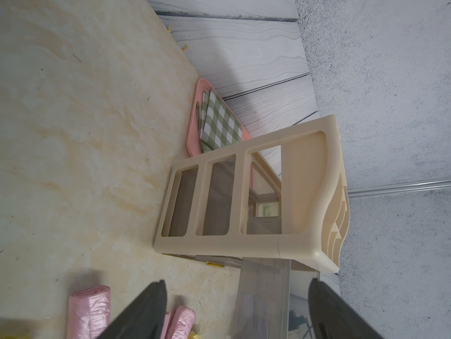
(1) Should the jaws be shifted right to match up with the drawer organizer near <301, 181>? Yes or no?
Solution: Yes.
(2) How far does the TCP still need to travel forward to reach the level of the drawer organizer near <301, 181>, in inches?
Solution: 5.2
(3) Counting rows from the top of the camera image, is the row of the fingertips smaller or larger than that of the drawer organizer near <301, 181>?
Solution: Larger.
